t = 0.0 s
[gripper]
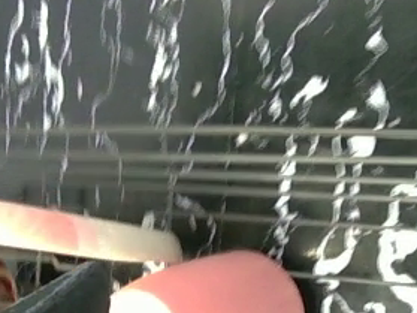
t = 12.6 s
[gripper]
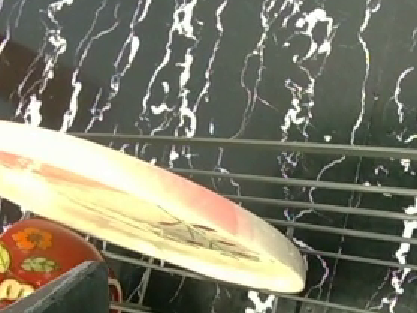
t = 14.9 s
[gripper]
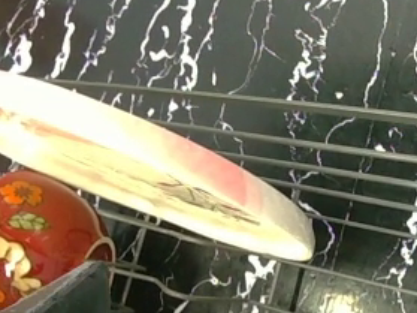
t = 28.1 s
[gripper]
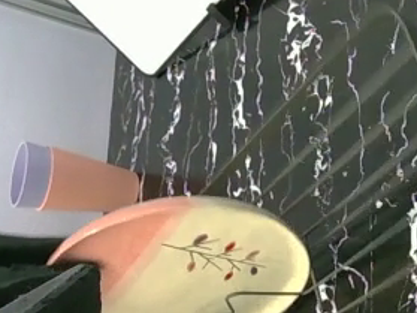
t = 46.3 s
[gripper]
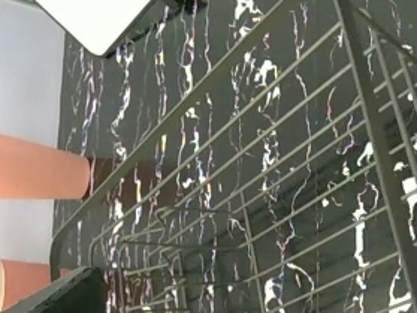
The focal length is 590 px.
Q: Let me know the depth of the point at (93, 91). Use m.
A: 0.862
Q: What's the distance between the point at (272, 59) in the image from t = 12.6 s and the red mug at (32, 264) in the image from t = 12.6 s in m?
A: 0.234
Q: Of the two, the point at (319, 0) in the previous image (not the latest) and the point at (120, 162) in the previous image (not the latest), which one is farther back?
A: point at (120, 162) in the previous image (not the latest)
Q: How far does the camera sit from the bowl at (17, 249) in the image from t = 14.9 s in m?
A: 0.334
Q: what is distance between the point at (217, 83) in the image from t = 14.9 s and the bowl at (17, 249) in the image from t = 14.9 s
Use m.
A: 0.189
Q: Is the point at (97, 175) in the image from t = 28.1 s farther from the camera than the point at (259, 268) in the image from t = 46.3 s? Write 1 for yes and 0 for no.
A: 1
